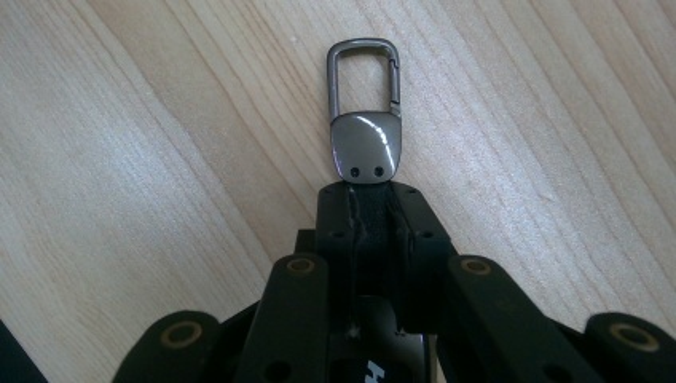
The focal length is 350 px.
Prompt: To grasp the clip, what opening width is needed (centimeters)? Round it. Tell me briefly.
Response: Approximately 2 cm.

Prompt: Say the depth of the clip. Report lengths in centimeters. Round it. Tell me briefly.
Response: Approximately 11 cm.

